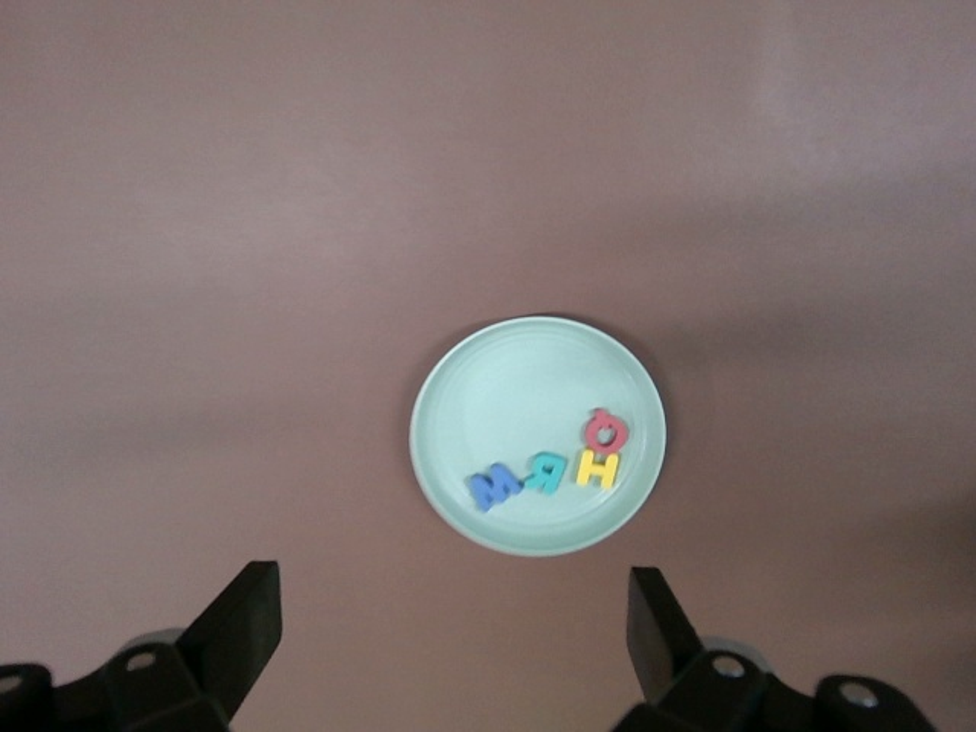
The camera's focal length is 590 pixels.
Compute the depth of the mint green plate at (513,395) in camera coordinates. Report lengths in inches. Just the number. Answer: 19.1
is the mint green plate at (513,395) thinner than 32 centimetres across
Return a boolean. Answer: true
